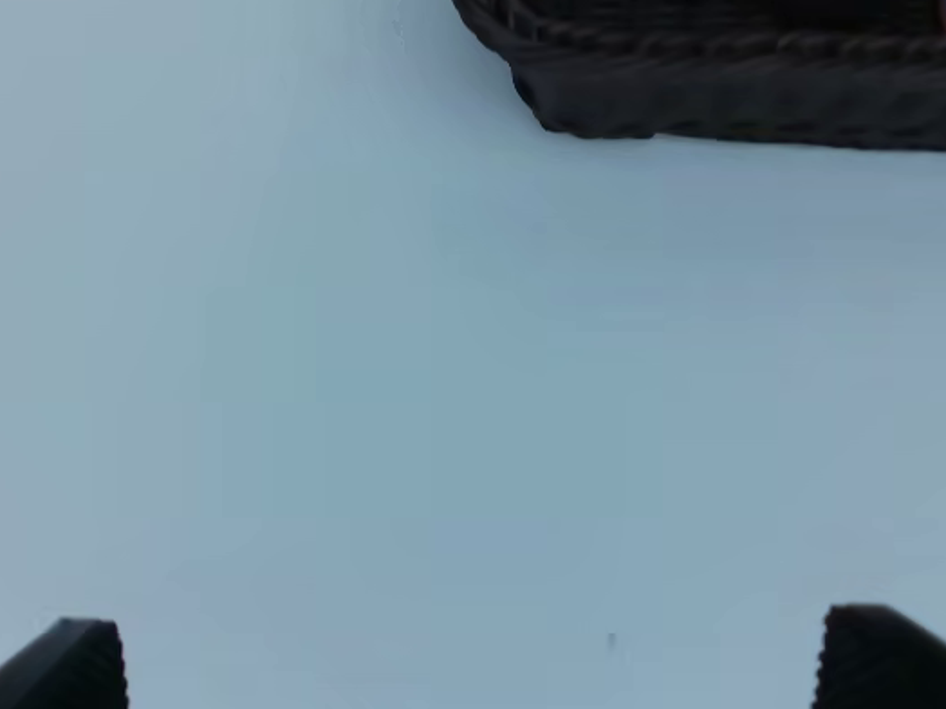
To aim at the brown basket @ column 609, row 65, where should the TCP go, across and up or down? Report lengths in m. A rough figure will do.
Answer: 0.05 meters to the right, 0.03 meters up.
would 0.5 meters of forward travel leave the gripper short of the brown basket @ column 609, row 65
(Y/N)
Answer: N.
